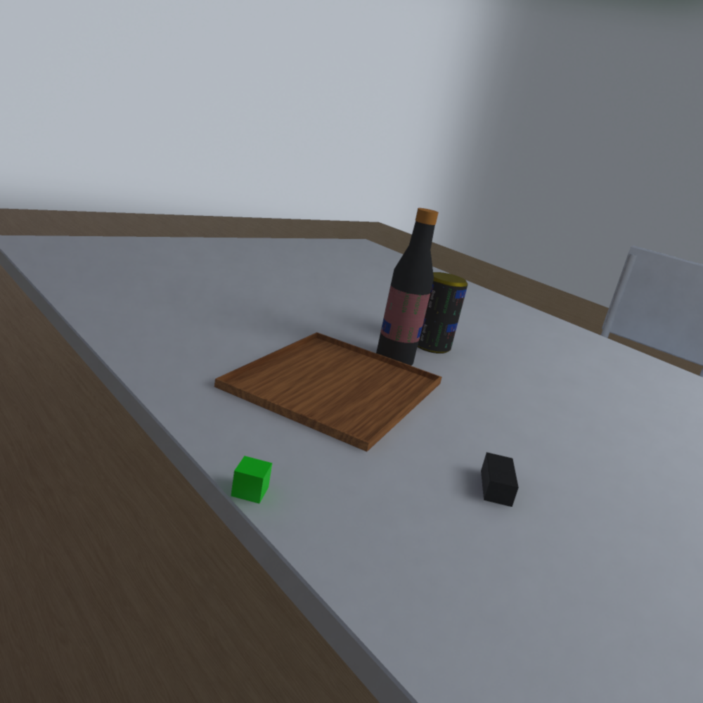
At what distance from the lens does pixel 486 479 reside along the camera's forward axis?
63.5 centimetres

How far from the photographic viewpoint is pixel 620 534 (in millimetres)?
616

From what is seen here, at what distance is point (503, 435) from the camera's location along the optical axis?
0.773 metres

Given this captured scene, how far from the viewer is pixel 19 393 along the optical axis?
85.35 inches

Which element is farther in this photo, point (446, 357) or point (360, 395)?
point (446, 357)

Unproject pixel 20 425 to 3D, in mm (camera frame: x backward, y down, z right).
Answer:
(-1986, 241, -1075)

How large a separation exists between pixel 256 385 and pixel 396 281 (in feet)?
0.856

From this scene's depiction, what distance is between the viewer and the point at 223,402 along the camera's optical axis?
719mm

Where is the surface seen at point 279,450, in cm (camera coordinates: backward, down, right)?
(-64.4, 10.5, -7.6)

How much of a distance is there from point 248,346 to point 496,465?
0.408m

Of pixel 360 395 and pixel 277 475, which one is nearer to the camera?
pixel 277 475

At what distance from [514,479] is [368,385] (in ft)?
0.865

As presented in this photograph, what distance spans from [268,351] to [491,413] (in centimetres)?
32.5

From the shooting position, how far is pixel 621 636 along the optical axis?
1.587 ft

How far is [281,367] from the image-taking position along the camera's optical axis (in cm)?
83.4

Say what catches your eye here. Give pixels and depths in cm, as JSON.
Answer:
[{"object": "bottle", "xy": [409, 293], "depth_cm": 87.9}]

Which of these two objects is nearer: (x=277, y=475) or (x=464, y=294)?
(x=277, y=475)

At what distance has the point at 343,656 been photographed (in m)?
0.448
